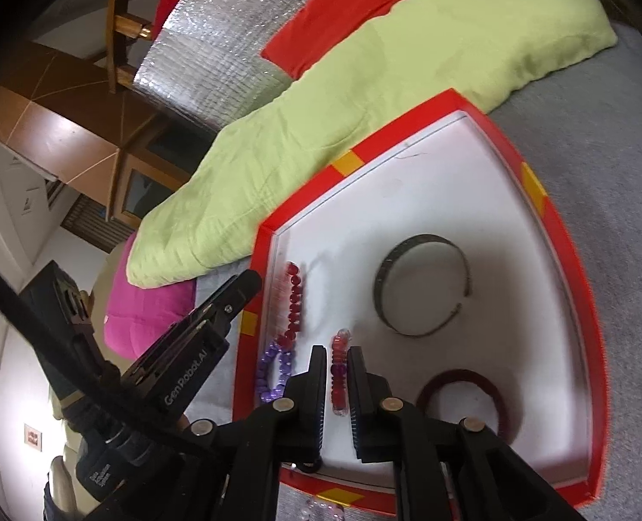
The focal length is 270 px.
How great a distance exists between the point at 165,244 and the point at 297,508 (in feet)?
1.342

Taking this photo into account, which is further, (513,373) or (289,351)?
(289,351)

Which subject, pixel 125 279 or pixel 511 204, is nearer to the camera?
pixel 511 204

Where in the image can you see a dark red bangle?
(465, 394)

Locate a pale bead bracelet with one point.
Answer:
(323, 519)

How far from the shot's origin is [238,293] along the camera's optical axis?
16.4 centimetres

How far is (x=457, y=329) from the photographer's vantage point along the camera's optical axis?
0.391 ft

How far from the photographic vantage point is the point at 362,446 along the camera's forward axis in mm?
60

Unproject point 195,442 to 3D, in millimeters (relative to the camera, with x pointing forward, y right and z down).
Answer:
(54, -36, 49)

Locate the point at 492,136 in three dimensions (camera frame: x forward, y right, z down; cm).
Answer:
(13.2, 10.9, -8.4)

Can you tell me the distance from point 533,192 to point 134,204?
1179mm

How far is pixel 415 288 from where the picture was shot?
0.149 metres

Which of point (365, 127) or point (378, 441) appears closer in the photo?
point (378, 441)

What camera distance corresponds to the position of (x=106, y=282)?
80.6 centimetres

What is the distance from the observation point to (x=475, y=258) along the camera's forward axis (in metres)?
0.128

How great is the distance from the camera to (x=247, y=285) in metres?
0.173

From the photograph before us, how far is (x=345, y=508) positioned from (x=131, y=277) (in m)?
0.563

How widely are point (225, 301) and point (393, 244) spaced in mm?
118

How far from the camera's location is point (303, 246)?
274 millimetres
